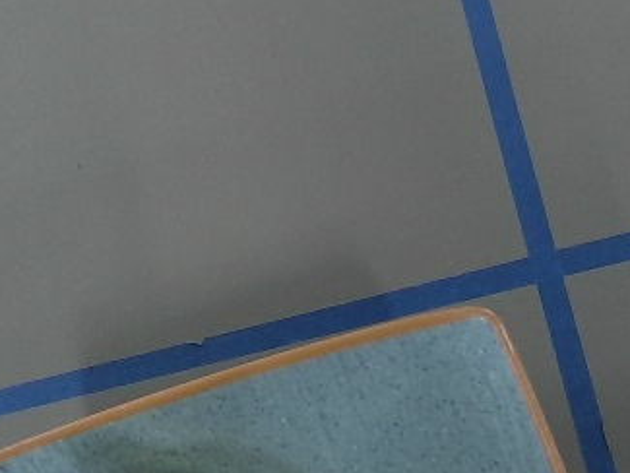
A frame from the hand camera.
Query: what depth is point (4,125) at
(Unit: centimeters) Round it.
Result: Its depth is about 37 cm.
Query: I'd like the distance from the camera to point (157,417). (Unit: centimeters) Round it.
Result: I'd estimate 29 cm.
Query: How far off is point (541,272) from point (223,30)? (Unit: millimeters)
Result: About 156 mm, straight-line.
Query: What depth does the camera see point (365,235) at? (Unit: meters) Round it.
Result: Depth: 0.34 m.
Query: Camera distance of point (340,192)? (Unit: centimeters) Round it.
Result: I'd estimate 35 cm.
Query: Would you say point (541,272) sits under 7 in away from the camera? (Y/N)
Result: N
